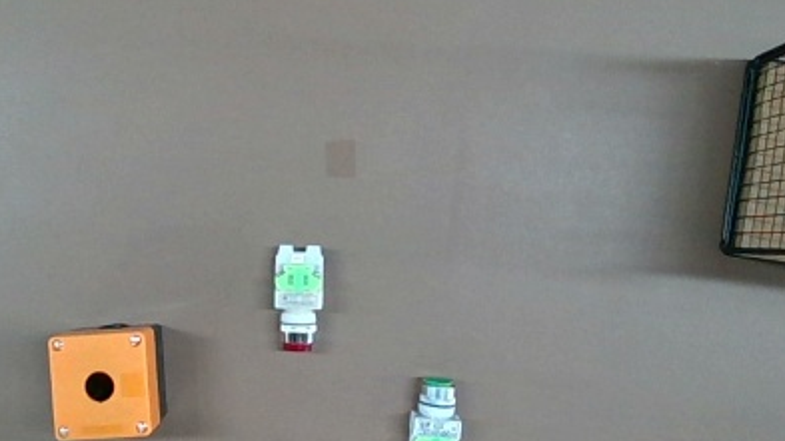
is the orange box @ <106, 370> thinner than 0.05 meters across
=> No.
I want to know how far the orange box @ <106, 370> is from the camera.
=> Somewhere near 0.562 meters.
